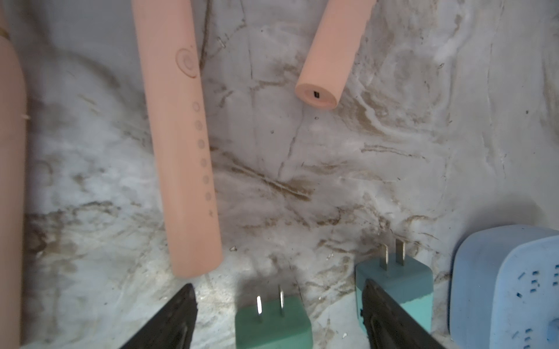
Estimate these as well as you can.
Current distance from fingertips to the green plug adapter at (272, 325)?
25mm
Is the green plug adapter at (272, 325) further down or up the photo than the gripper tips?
down
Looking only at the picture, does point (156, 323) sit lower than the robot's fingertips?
yes
